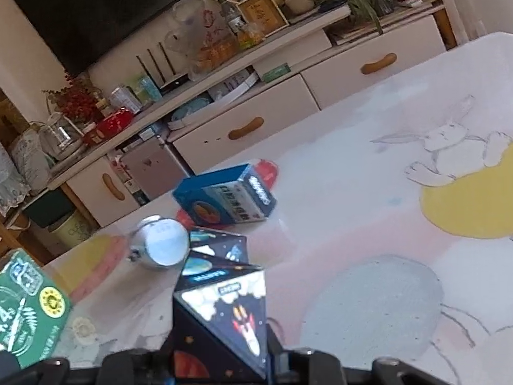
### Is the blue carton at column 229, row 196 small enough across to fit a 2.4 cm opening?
no

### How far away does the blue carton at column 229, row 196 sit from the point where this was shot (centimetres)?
36 cm

